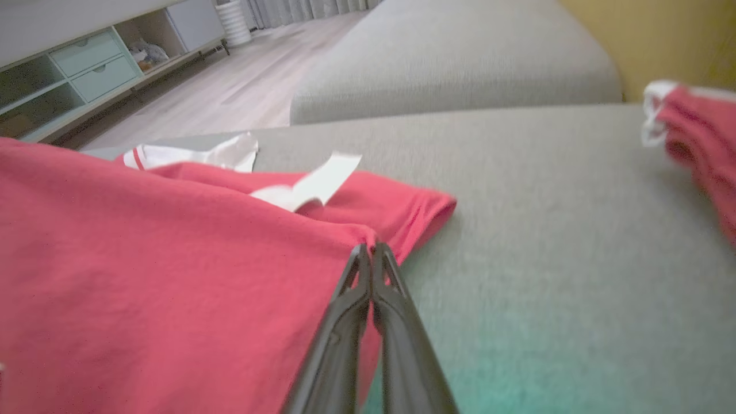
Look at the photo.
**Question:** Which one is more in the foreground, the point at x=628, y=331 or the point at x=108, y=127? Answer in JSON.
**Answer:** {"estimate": "point at x=628, y=331"}

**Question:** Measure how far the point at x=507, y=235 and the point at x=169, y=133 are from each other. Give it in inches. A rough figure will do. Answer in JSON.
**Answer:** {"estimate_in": 70}

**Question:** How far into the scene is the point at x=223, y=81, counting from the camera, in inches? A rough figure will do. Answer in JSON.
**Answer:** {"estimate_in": 78}

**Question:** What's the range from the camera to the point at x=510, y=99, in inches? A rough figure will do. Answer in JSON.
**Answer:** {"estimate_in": 16}

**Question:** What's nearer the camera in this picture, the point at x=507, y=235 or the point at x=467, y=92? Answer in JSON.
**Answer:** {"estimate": "point at x=507, y=235"}

